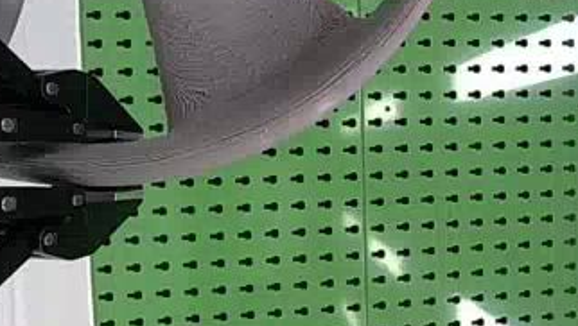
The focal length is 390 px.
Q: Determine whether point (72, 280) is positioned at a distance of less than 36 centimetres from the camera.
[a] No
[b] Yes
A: a
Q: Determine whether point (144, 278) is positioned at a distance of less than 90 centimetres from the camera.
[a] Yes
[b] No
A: a
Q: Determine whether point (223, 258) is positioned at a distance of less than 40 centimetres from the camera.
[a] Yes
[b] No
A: b
